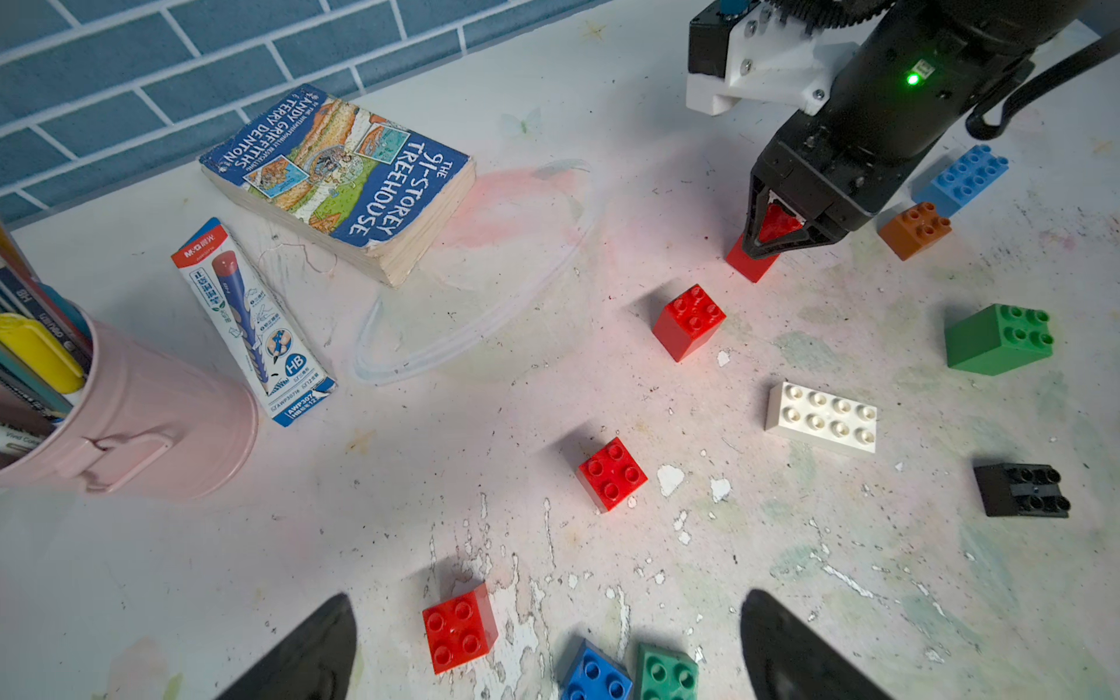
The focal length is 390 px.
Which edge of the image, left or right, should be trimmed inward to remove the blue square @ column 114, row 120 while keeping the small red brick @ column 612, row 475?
Left

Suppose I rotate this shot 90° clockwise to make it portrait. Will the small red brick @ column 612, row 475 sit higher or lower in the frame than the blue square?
Lower

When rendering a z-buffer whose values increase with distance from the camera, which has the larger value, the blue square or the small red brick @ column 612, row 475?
The blue square

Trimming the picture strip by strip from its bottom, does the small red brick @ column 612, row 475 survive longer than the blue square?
No

